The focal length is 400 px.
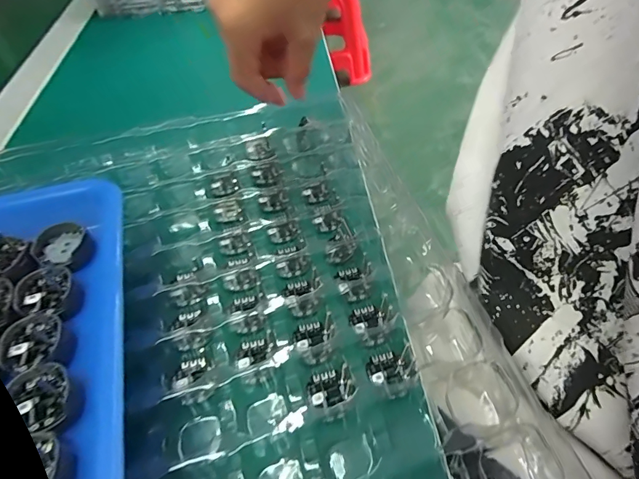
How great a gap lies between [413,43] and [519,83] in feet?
7.287

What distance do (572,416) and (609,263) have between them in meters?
0.097

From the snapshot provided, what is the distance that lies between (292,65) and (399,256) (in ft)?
0.500

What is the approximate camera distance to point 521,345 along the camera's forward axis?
239mm

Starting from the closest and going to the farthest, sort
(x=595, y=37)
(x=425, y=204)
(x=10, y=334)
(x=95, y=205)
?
(x=595, y=37)
(x=10, y=334)
(x=95, y=205)
(x=425, y=204)

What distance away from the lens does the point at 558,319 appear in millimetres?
228

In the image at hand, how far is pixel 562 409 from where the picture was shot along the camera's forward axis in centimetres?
22.9

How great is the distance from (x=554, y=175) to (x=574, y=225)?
3.2 cm

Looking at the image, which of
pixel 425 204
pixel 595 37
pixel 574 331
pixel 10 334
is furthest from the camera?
pixel 425 204

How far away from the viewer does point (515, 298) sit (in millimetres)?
239

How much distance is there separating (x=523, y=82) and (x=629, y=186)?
0.075 metres

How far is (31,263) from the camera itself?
23.3cm

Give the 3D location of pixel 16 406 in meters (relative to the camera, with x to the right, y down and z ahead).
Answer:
(-0.123, 0.069, 0.177)

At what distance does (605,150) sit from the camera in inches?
7.59

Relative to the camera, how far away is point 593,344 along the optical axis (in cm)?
22.2

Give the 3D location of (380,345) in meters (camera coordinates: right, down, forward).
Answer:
(0.034, 0.058, 0.212)

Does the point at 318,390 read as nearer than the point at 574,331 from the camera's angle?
Yes

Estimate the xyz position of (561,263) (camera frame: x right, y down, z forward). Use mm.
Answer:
(142, 14, 220)

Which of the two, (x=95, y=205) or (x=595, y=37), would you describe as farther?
(x=95, y=205)

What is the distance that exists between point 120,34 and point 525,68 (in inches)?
20.61

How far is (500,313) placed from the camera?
0.799 ft

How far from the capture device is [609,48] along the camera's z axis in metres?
0.176

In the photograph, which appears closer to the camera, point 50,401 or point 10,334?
point 50,401
